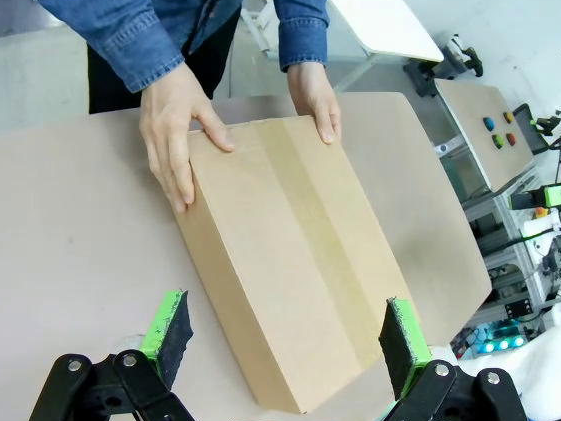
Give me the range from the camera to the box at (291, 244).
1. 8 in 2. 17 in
2.
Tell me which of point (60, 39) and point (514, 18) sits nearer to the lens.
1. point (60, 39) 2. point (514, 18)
1.
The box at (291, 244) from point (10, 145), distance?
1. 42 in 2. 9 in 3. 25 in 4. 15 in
4.
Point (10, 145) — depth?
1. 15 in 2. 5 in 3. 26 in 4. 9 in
1.
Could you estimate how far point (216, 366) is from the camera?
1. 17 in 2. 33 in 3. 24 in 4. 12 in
1.
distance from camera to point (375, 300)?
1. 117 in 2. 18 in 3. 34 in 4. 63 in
2.
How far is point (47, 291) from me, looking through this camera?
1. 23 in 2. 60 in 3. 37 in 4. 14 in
4.
